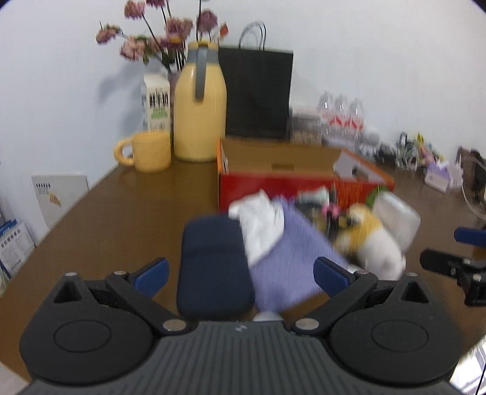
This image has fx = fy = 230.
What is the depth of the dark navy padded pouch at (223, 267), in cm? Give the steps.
Real size ≈ 6.8 cm
Opposite edges: (179, 267), (248, 267)
Size in the image = 248 − 179 = 69 px
Depth = focal length × real size ÷ size in the image = 230 × 6.8 ÷ 69 = 22.7 cm
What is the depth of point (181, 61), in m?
0.559
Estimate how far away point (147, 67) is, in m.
0.651
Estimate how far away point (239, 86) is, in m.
0.615
